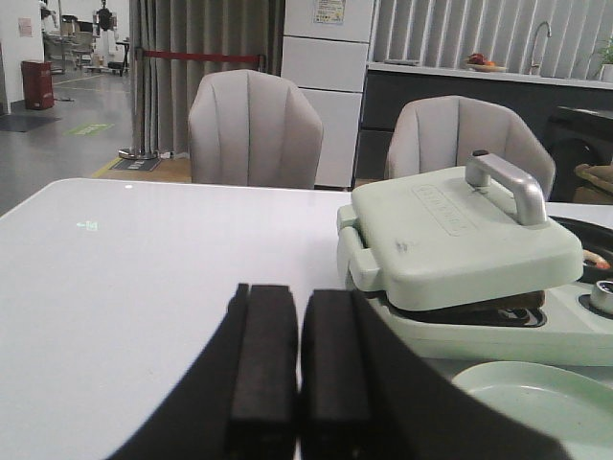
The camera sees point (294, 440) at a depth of 75 mm.
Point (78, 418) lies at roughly 340 mm from the camera.
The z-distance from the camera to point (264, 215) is 777 mm.
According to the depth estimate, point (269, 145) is 1754 mm from the camera.
